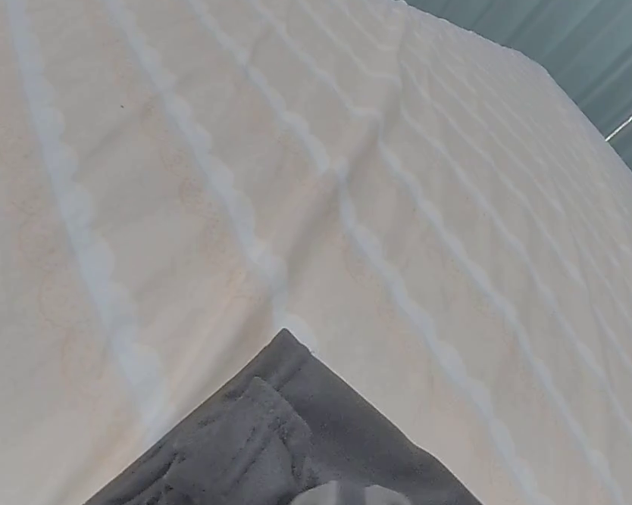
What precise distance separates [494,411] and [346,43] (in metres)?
0.394

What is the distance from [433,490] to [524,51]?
69.38 inches

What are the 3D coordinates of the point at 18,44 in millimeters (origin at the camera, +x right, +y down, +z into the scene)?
(-191, -136, 206)

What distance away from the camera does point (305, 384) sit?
0.455ft

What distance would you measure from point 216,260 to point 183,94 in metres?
0.127

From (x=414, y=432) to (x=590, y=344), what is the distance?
0.760ft

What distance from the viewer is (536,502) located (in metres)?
0.184

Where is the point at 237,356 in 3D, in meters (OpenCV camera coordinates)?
(-0.034, 0.044, 0.163)

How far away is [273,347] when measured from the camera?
15.8cm

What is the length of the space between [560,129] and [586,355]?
22.82 inches

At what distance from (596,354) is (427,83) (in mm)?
355

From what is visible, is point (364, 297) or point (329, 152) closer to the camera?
point (364, 297)

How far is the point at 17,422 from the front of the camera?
113mm

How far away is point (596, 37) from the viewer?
117.7cm

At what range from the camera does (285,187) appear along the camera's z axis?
0.236 meters

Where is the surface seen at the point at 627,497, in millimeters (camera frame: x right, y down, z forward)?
(241, 187, 215)

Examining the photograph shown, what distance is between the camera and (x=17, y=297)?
13.6 centimetres

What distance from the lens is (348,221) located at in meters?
0.244

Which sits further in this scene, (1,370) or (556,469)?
(556,469)

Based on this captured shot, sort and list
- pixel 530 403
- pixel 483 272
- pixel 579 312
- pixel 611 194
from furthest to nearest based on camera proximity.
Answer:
pixel 611 194, pixel 579 312, pixel 483 272, pixel 530 403

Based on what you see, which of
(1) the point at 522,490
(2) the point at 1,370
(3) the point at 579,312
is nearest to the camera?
(2) the point at 1,370

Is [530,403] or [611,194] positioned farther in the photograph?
[611,194]

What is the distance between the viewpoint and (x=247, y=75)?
11.42 inches
